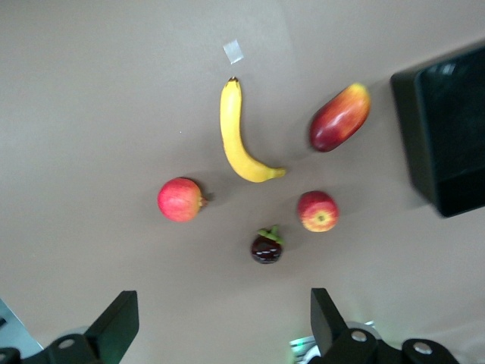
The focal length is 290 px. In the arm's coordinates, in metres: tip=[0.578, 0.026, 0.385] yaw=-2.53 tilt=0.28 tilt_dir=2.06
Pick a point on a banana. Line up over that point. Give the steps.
Banana: pixel (251, 170)
Where the gripper would land: (245, 141)
Offset right in the image ≈ 0.010 m
Offset up in the image ≈ -0.045 m
Image right, in the arm's axes = (cos(yaw), sin(yaw)) = (cos(-2.53), sin(-2.53)) = (-0.819, -0.574)
Image up, in the arm's axes = (-sin(yaw), cos(yaw)) = (0.574, -0.819)
Move = offset right × image right + offset up × image up = 0.010 × (-0.819, -0.574) + (-0.045) × (0.574, -0.819) = (-0.034, 0.031) m
Target = tip + move = (0.578, 0.026) + (-0.034, 0.031) = (0.544, 0.057) m
Length of the move = √((-0.034)² + 0.031²) = 0.046 m
Lined up already (within 0.02 m)? 0.046 ≥ 0.02, so no
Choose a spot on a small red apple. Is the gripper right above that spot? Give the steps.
Small red apple: pixel (317, 208)
Where the gripper would land: (245, 141)
Offset right in the image ≈ 0.121 m
Offset up in the image ≈ -0.103 m
Image right, in the arm's axes = (cos(yaw), sin(yaw)) = (cos(-2.53), sin(-2.53)) = (-0.819, -0.574)
Image up, in the arm's axes = (-sin(yaw), cos(yaw)) = (0.574, -0.819)
Move = offset right × image right + offset up × image up = 0.121 × (-0.819, -0.574) + (-0.103) × (0.574, -0.819) = (-0.158, 0.015) m
Target = tip + move = (0.578, 0.026) + (-0.158, 0.015) = (0.420, 0.041) m
Length of the move = √((-0.158)² + 0.015²) = 0.159 m
Lined up (within 0.02 m)? 0.159 ≥ 0.02, so no
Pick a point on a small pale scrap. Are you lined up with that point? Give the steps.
Small pale scrap: pixel (233, 51)
Where the gripper would land: (245, 141)
Offset right in the image ≈ -0.019 m
Offset up in the image ≈ 0.149 m
Image right, in the arm's axes = (cos(yaw), sin(yaw)) = (cos(-2.53), sin(-2.53)) = (-0.819, -0.574)
Image up, in the arm's axes = (-sin(yaw), cos(yaw)) = (0.574, -0.819)
Move = offset right × image right + offset up × image up = -0.019 × (-0.819, -0.574) + 0.149 × (0.574, -0.819) = (0.101, -0.111) m
Target = tip + move = (0.578, 0.026) + (0.101, -0.111) = (0.679, -0.085) m
Length of the move = √(0.101² + (-0.111)²) = 0.150 m
Lined up (within 0.02 m)? 0.150 ≥ 0.02, so no
